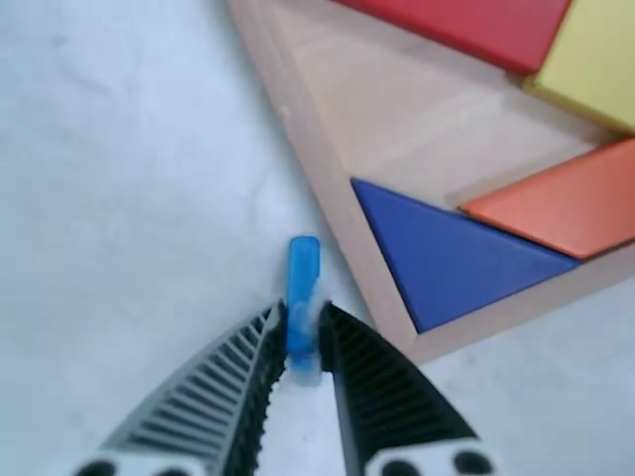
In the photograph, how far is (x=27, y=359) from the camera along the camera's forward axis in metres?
0.137

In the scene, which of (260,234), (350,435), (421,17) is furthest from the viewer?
(260,234)

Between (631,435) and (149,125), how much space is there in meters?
0.176

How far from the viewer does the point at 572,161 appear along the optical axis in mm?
118

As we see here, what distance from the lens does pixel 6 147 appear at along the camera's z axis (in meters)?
0.124

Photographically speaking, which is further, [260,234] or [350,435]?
[260,234]

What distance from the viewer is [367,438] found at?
0.276 feet

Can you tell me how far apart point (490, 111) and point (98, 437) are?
0.153 m

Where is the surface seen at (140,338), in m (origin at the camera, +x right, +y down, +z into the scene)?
(-0.054, 0.031, 0.136)

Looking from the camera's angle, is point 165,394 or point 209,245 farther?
point 209,245

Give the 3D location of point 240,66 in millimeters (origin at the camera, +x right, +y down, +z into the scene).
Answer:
(-20, -46, 120)

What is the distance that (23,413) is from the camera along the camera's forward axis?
0.464ft

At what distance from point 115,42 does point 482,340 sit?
134mm

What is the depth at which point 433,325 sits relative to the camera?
0.422 ft

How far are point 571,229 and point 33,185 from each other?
14.8 centimetres

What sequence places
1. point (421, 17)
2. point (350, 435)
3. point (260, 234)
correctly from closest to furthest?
point (350, 435), point (421, 17), point (260, 234)

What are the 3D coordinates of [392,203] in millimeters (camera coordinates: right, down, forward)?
(20, -9, 120)

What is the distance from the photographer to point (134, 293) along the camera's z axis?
13.3 cm

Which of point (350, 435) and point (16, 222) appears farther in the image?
point (16, 222)

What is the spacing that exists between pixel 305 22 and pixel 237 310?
3.24 inches

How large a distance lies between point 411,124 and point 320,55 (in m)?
0.030

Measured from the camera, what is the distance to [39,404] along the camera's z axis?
5.54 inches

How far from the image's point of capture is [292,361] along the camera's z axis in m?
0.125
